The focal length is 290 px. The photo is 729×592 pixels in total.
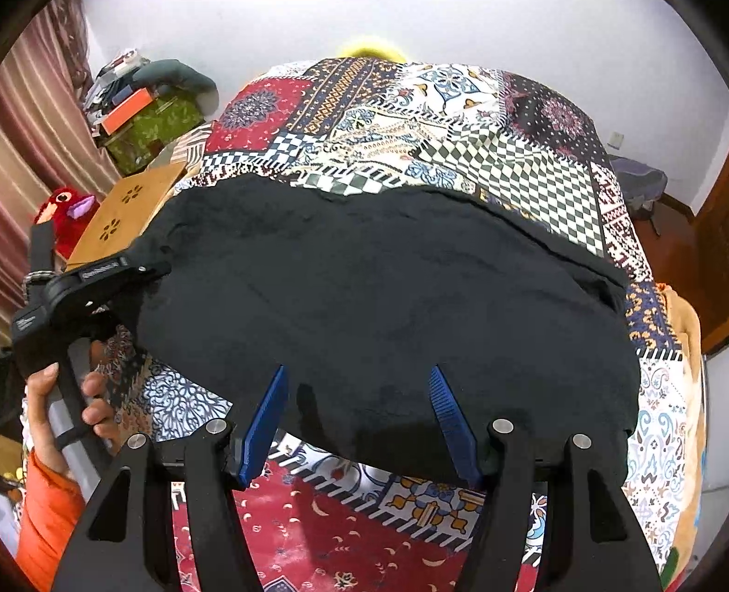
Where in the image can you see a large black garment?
(388, 298)

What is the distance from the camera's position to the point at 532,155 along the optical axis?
0.346m

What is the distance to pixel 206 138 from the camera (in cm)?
73.7

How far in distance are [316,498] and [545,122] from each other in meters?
0.612

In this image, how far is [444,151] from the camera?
0.315 metres

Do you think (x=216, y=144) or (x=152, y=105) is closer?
(x=216, y=144)

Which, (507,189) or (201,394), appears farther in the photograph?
(507,189)

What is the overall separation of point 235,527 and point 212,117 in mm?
1901

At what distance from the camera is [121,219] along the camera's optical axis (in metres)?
0.528

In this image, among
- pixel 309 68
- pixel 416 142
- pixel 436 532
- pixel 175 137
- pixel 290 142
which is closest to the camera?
pixel 436 532

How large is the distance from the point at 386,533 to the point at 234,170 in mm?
468

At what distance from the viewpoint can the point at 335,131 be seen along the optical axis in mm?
379

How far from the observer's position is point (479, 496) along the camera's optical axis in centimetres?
14.2

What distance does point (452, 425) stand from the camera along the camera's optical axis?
83mm

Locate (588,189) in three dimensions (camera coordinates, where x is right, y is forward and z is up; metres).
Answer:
(0.346, 0.318, 0.165)

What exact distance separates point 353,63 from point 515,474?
683 mm

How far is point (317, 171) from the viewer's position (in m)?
0.291

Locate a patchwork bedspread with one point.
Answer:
(457, 132)

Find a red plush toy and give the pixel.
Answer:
(64, 210)

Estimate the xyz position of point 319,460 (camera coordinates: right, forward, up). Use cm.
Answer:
(-3.0, 16.9, -11.0)

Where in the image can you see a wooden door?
(722, 252)
